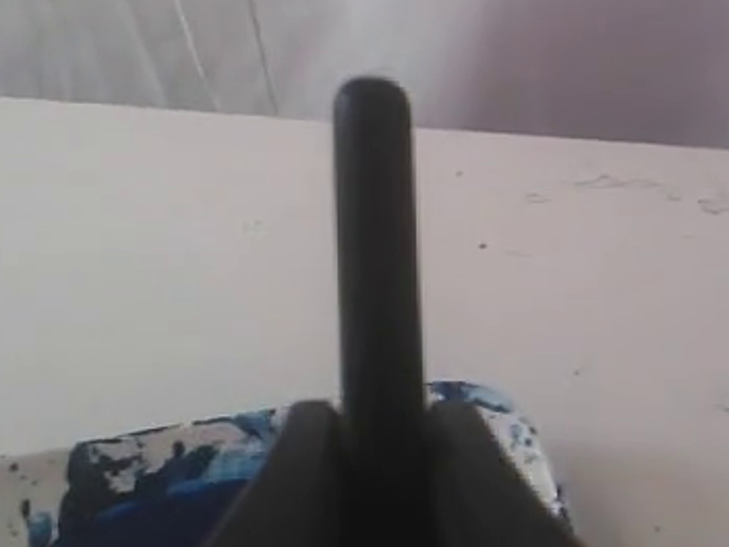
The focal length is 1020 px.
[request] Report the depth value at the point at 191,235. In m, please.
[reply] Approximately 0.449 meters
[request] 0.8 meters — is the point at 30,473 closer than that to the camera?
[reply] Yes
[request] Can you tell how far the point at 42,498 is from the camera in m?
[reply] Approximately 0.345 meters
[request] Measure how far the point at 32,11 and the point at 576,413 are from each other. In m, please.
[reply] Approximately 0.469 meters
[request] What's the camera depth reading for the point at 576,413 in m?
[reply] Approximately 0.352 meters
